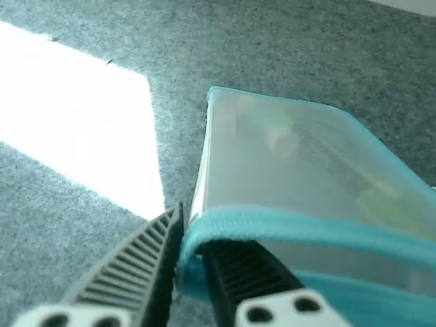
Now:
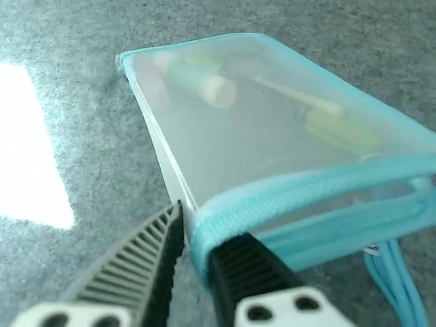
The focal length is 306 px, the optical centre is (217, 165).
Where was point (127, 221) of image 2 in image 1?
hidden
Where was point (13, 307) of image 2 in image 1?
hidden
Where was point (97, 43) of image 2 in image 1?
[211, 69]
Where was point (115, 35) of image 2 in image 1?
[228, 65]
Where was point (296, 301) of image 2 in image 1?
on the gripper
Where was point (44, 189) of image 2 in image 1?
[146, 186]
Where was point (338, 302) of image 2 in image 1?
out of view
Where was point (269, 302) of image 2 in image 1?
on the gripper
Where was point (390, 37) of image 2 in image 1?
out of view
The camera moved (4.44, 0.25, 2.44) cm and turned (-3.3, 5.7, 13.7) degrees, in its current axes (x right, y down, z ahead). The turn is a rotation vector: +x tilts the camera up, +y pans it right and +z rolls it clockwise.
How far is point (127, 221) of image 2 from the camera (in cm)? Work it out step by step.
In image 1: hidden, so can't triangulate
Estimated depth ~ 20.3 cm
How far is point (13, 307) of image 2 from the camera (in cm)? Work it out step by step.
In image 1: hidden, so can't triangulate
Estimated depth ~ 18.9 cm
